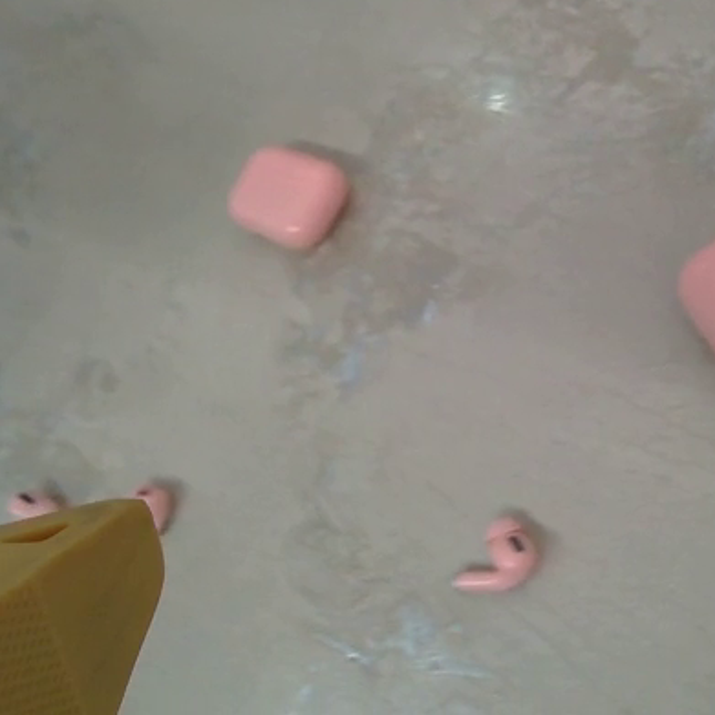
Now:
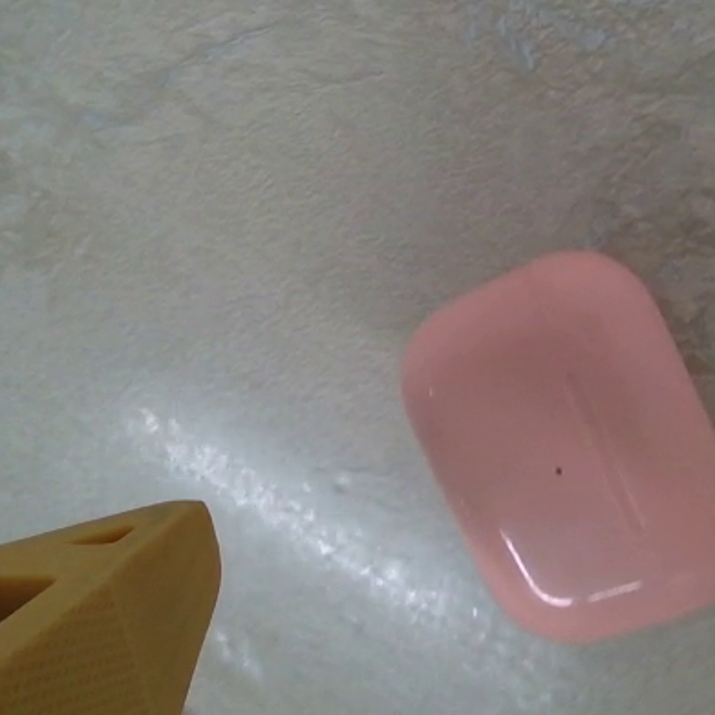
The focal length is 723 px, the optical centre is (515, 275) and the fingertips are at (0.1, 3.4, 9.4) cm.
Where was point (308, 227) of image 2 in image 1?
[616, 254]
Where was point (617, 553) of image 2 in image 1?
out of view
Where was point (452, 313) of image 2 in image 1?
[697, 257]
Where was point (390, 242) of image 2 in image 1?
[657, 251]
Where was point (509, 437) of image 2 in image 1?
out of view
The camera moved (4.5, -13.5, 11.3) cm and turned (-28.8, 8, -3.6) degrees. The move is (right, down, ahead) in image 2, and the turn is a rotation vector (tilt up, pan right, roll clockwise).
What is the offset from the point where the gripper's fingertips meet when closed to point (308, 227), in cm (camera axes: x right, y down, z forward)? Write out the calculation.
Same point in image 1: (616, 254)
Lens distortion: small
With the camera's turn undone = (616, 254) rotated by (28.8, -8, 3.6) degrees = (534, -144)
Disparity in y = -144 - 227 = -371 px
Pixels from centre = -144 - 275 = -419 px
Depth = (focal length · move down - pixels from centre · move ahead) / disparity = (723 · (-13.5) - (-419) · 11.3) / (-371) = (-9760.5 - (-4734.7)) / (-371) = -5025.8 / (-371) = 13.5 cm
Right of the camera = (x - centre x) · depth / focal length = (308 - 515) · 13.5 / 723 = -3.9 cm
Down from the camera = (y - centre y) · depth / focal length = (227 - 275) · 13.5 / 723 = -0.9 cm
Offset = (right, down, depth) - fingertips = (-3.9, -0.9, 13.5) - (0.1, 3.4, 9.4) = (-4.0, -4.3, 4.1) cm
Between the fingers? no
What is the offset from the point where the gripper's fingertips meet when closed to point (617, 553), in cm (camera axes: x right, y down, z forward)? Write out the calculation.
Same point in image 1: out of view, so can't triangulate
Depth by eye ≈ 10.6 cm
Right of the camera = (x - centre x) · depth / focal length = (617 - 515) · 10.6 / 723 = 1.5 cm
Down from the camera = (y - centre y) · depth / focal length = (553 - 275) · 10.6 / 723 = 4.1 cm
Offset = (right, down, depth) - fingertips = (1.5, 4.1, 10.6) - (0.1, 3.4, 9.4) = (1.4, 0.7, 1.2) cm
Between the fingers? maybe
